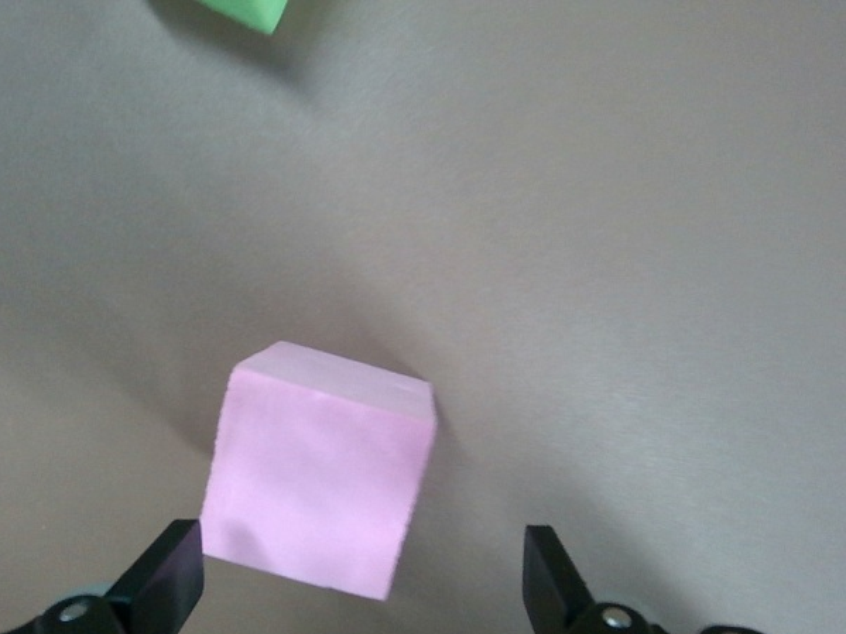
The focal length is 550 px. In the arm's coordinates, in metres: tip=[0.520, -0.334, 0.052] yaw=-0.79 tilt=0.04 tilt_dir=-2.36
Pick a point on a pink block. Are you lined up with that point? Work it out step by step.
Pink block: pixel (324, 444)
Where the gripper would land: (364, 551)
Offset right in the picture ≈ -0.011 m
Offset up in the picture ≈ 0.035 m
Picture right, in the arm's axes = (cos(yaw), sin(yaw)) = (cos(-0.79), sin(-0.79)) = (0.704, -0.710)
Picture up, in the arm's axes = (-sin(yaw), cos(yaw)) = (0.710, 0.704)
Move = offset right × picture right + offset up × picture up = -0.011 × (0.704, -0.710) + 0.035 × (0.710, 0.704) = (0.017, 0.032) m
New position = tip + move = (0.520, -0.334) + (0.017, 0.032) = (0.537, -0.302) m
Distance to move = √(0.017² + 0.032²) = 0.036 m
Lined up (within 0.02 m)? 0.036 ≥ 0.02, so no
